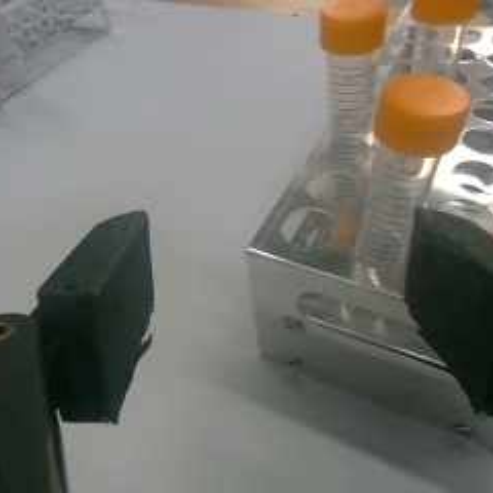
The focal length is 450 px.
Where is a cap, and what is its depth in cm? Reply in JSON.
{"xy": [362, 35], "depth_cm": 13.7}
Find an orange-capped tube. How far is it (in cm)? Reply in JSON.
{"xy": [422, 111], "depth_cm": 10.0}
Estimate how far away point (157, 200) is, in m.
0.279
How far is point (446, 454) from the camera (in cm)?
16.8
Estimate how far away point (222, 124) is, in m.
0.330
